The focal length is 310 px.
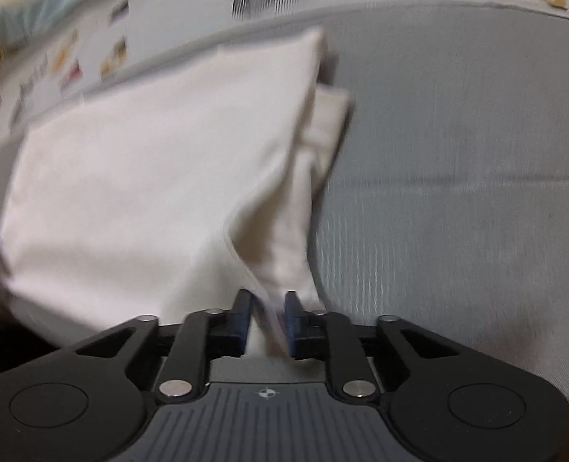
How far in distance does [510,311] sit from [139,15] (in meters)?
0.617

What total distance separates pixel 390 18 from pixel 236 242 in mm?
259

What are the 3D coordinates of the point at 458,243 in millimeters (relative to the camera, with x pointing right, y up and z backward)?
(115, -9, -185)

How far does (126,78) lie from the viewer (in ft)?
1.134

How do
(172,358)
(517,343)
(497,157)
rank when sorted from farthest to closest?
(497,157) → (517,343) → (172,358)

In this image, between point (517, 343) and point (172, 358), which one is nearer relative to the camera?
point (172, 358)

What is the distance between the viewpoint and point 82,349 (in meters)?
0.065

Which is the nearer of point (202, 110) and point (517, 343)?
point (517, 343)

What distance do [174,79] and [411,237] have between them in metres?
0.268

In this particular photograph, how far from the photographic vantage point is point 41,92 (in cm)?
46.2

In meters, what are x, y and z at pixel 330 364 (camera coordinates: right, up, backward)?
(0.011, -0.031, -0.068)

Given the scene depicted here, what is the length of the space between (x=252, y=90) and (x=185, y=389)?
0.234 metres

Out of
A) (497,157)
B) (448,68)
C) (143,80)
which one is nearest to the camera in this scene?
(497,157)

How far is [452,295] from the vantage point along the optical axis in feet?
0.585

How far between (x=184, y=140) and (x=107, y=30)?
42.5 centimetres

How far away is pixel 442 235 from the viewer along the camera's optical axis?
7.45 inches

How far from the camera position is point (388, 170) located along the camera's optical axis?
0.211 metres

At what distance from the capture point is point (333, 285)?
20.5 cm

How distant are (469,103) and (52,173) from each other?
1.493ft

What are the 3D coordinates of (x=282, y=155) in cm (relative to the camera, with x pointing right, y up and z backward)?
(-0.1, 4.4, -18.1)

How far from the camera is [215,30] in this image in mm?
310

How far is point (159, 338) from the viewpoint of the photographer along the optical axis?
8.1 cm

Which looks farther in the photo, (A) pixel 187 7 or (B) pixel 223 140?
(A) pixel 187 7
